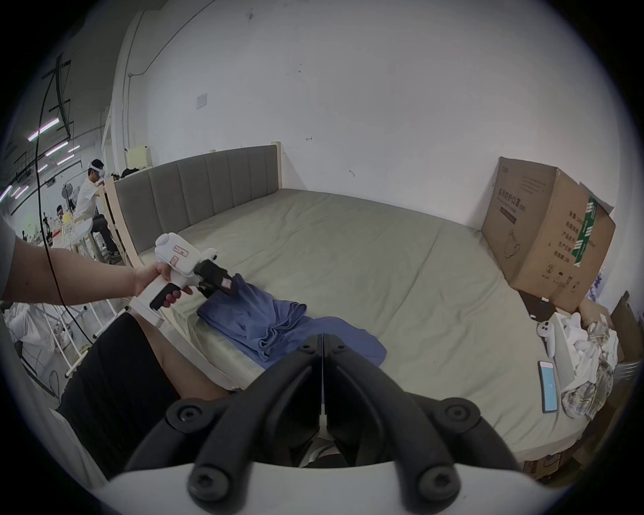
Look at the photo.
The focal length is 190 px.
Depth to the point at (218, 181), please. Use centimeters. ~91.9cm
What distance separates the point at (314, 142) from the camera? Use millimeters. ~1179mm
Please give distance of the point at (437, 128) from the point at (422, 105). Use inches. ~6.4in
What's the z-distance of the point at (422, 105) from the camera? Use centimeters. ~76.5cm
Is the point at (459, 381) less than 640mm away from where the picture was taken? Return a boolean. True
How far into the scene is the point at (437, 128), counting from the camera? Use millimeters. ~799mm
